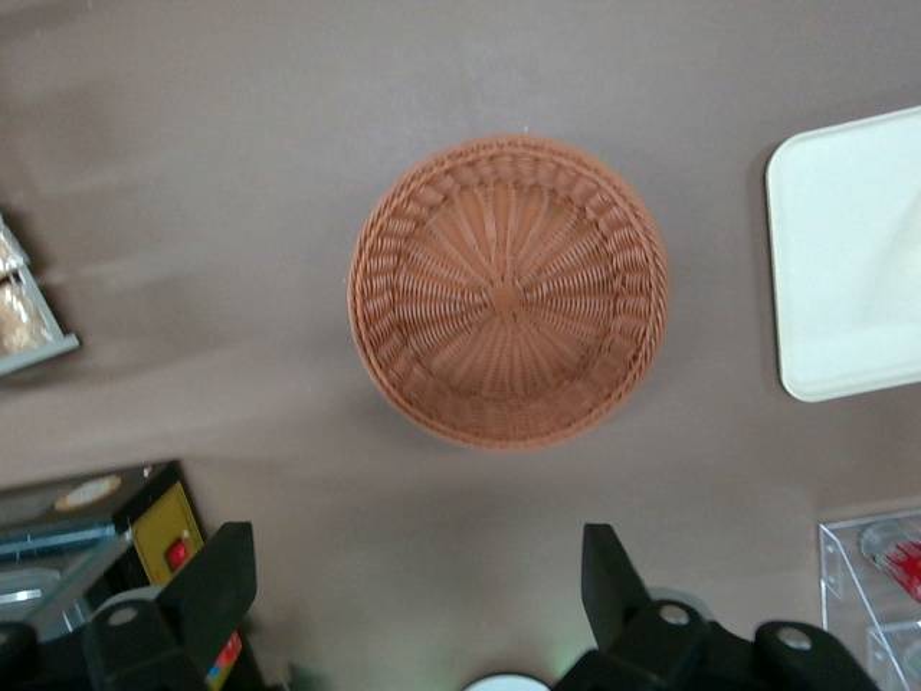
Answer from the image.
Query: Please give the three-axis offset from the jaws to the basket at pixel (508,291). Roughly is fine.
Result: 58 mm right, 47 mm up, 400 mm forward
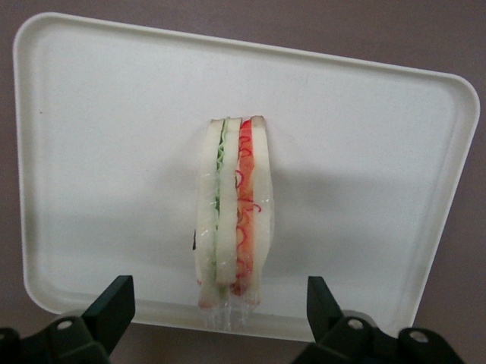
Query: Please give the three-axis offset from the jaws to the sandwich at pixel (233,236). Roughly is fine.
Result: 5 mm right, 17 mm up, 24 mm forward
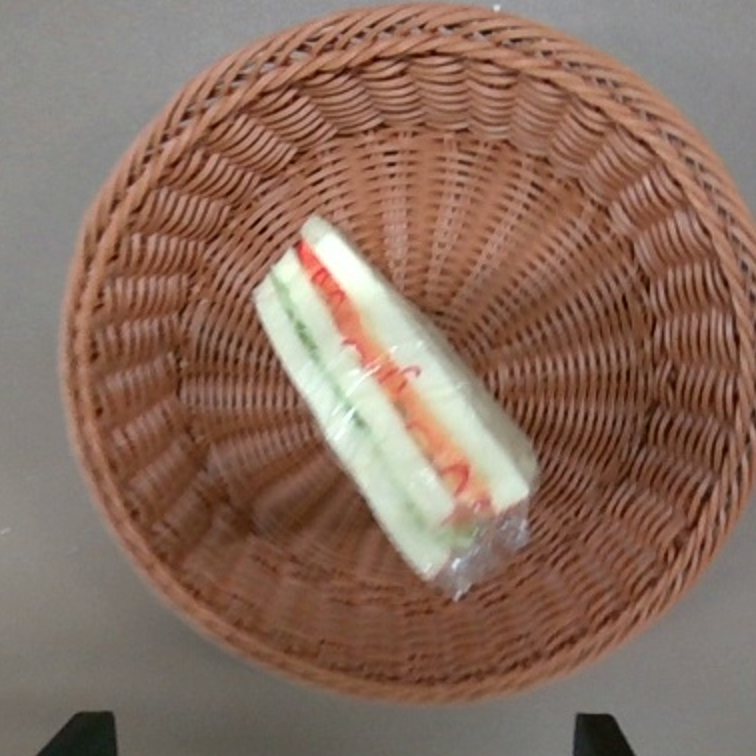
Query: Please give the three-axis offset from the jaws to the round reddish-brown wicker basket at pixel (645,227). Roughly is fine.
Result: 110 mm right, 127 mm up, 177 mm forward
